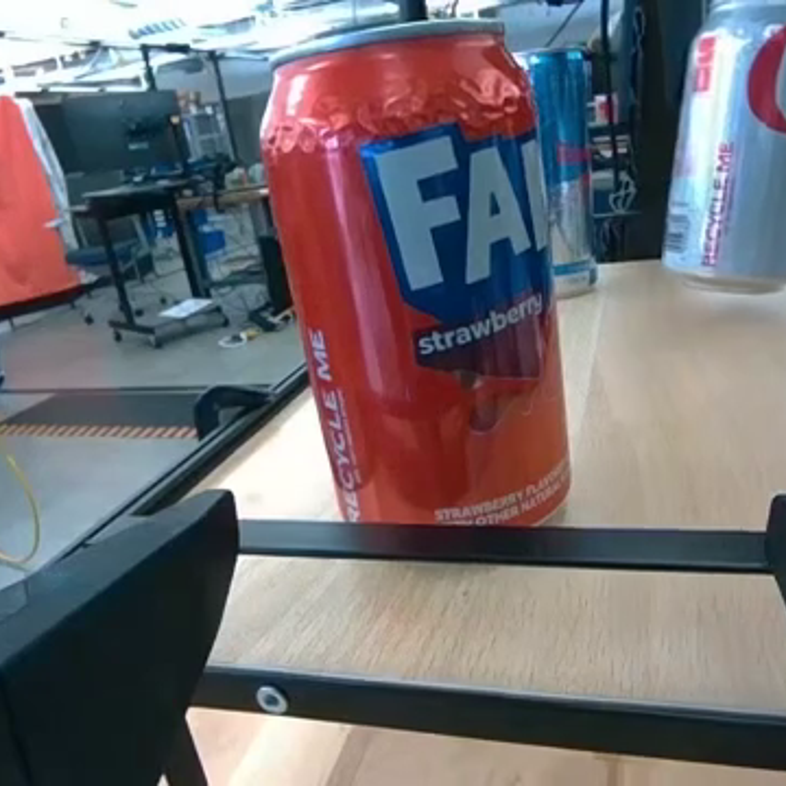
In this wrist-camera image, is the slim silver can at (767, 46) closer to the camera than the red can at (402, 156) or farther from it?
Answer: Farther
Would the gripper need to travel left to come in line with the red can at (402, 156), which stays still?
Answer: Yes
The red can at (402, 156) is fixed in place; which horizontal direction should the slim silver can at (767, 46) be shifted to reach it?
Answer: Left
